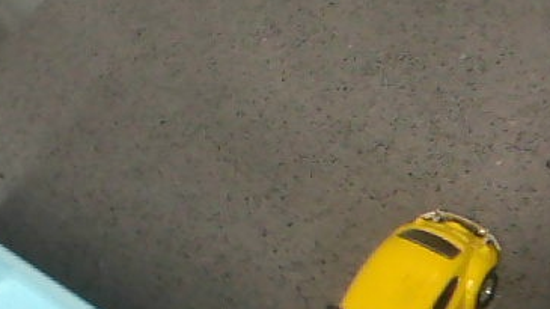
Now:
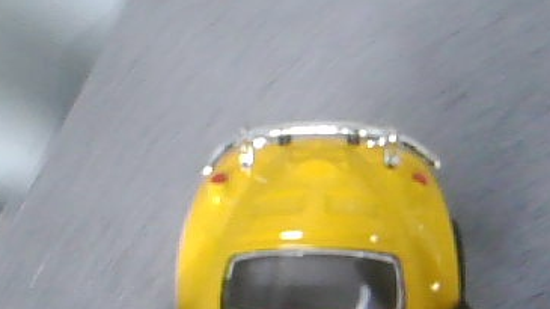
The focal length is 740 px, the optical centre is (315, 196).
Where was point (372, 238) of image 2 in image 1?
moved
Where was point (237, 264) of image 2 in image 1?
moved
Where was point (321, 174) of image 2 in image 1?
moved
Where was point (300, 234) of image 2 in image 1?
moved
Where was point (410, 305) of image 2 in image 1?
moved
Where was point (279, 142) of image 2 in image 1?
moved
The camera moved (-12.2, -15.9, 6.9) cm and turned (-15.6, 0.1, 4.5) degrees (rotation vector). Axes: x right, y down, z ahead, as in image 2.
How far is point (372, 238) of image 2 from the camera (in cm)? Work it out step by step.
Same point in image 1: it moved, so can't triangulate
Depth: about 11.0 cm
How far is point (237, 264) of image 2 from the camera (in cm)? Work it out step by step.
Same point in image 1: it moved, so can't triangulate
Depth: about 10.8 cm
